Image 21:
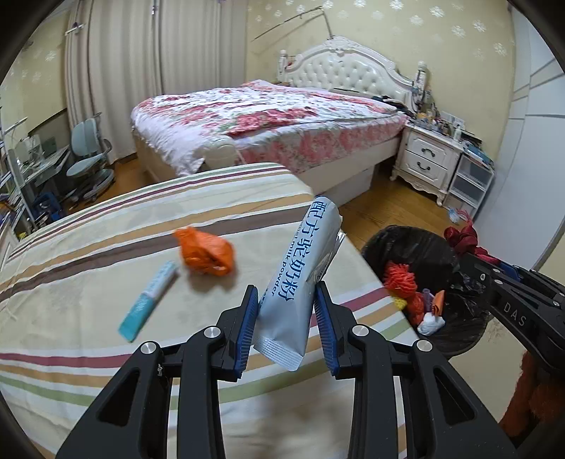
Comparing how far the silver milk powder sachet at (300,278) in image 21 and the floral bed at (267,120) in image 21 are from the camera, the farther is the floral bed.
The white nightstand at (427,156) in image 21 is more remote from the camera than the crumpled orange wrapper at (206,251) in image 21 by 119.0 centimetres.
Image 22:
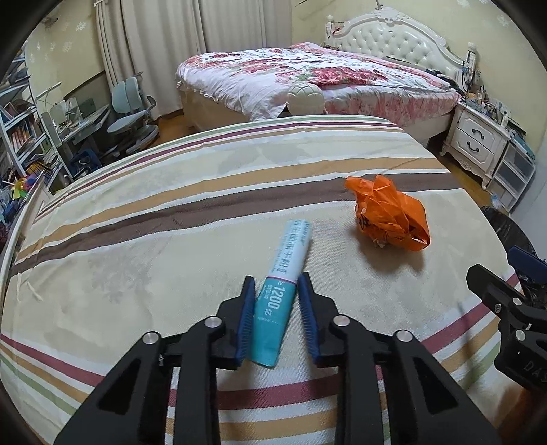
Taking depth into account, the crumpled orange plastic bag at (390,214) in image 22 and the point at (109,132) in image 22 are 227.6 centimetres apart.
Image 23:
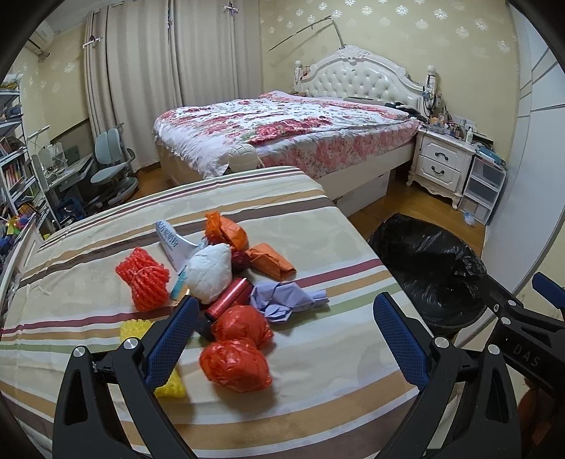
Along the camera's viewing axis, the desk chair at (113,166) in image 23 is 175.6 centimetres out.
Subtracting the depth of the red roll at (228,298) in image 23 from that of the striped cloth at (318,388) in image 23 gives -4.5 centimetres.
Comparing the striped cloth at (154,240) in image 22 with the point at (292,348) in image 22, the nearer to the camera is the point at (292,348) in image 22.
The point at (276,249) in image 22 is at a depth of 14.3 centimetres.
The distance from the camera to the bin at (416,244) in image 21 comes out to 38.6 centimetres.
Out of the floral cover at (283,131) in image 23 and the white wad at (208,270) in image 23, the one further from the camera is the floral cover.
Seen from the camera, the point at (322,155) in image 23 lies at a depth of 86.4 centimetres.
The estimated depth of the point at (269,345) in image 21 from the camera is 10.0 centimetres.
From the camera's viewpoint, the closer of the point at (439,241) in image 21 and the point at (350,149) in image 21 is the point at (439,241) in image 21.
